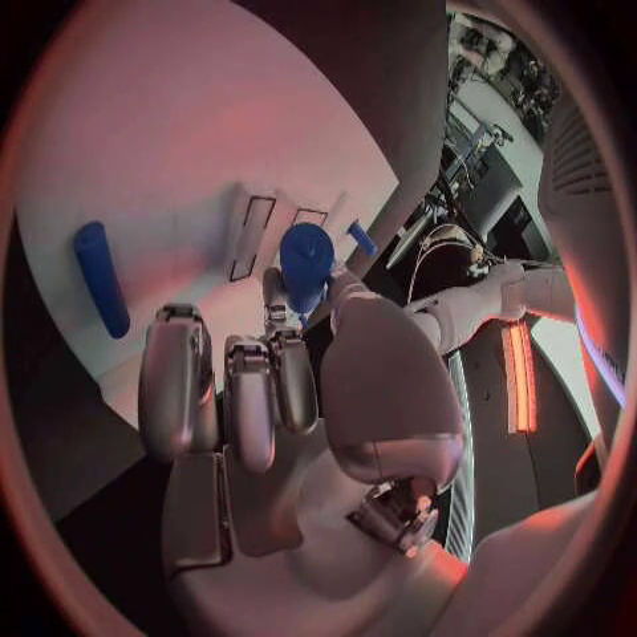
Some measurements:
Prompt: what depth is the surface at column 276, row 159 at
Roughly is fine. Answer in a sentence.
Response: The depth is 0.09 m.

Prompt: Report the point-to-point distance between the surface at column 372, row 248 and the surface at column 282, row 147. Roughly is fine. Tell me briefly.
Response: Approximately 0.16 m.

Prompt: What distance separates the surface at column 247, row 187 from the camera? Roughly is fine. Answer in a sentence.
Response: I'd say 0.09 m.

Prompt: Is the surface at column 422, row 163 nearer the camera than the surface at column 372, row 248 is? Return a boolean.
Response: False

